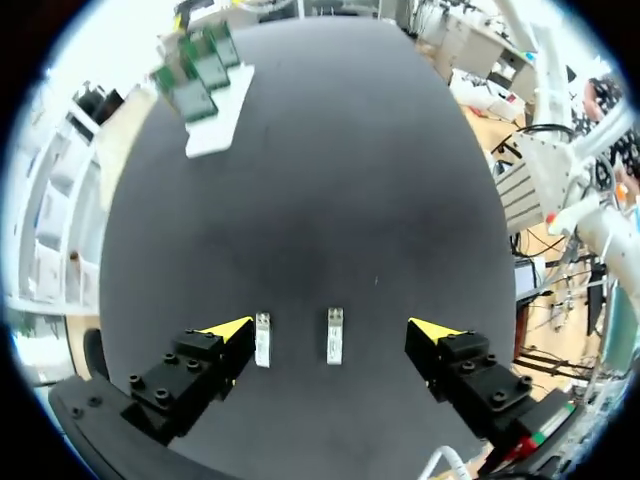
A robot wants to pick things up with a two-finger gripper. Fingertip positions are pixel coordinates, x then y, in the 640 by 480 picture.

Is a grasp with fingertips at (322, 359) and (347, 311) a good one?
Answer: No

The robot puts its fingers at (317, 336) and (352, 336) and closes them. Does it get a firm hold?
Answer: Yes

